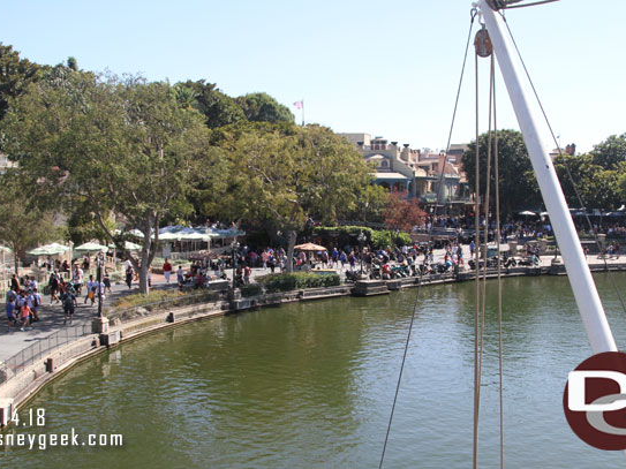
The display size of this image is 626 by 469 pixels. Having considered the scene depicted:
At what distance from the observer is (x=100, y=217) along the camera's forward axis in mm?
32836

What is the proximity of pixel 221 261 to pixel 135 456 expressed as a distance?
28208 millimetres

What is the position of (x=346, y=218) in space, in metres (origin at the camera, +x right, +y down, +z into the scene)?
(3.33, -1.61, 68.27)

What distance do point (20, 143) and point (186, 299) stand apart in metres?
10.4

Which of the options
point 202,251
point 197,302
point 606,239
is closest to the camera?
point 197,302

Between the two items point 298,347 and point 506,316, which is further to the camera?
point 506,316

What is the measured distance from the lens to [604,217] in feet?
255

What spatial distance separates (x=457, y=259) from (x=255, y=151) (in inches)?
745

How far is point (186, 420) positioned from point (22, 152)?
59.9 ft

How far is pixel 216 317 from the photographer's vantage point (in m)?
34.2

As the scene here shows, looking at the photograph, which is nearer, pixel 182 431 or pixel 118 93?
pixel 182 431

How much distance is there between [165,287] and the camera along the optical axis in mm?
38967

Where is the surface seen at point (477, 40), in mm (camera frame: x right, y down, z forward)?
(2146, -2521, 8892)

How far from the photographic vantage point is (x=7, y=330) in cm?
2760

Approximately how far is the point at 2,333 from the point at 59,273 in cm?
1016

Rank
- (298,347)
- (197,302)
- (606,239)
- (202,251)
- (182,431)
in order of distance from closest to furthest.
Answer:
1. (182,431)
2. (298,347)
3. (197,302)
4. (202,251)
5. (606,239)

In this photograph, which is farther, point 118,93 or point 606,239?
point 606,239

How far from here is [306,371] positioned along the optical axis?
2447 centimetres

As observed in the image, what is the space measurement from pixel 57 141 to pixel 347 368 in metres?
16.4

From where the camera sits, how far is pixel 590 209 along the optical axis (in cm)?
7557

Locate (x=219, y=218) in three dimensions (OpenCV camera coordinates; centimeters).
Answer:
(-710, -123, 5220)

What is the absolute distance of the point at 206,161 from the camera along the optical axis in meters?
35.1

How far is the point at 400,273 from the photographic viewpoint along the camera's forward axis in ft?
147
